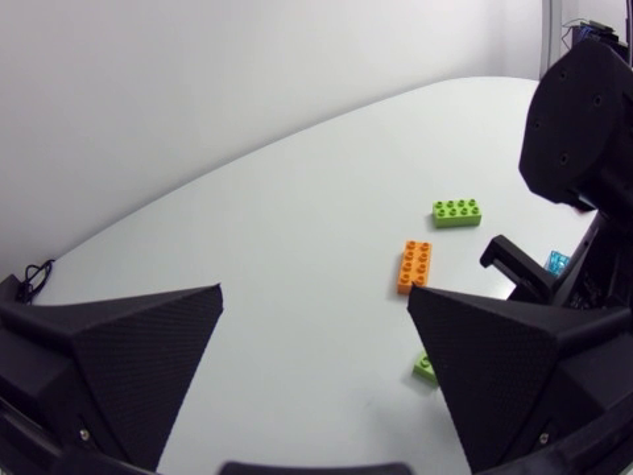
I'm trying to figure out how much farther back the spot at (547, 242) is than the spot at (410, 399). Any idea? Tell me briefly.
Just about 0.074 metres.

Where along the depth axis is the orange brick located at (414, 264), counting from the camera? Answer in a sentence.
I'd say 0.319 metres.

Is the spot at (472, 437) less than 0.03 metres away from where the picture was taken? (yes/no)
No

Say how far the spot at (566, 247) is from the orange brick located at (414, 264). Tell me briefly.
roughly 0.226 metres

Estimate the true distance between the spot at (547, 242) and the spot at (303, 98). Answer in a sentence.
It's about 0.555 metres.

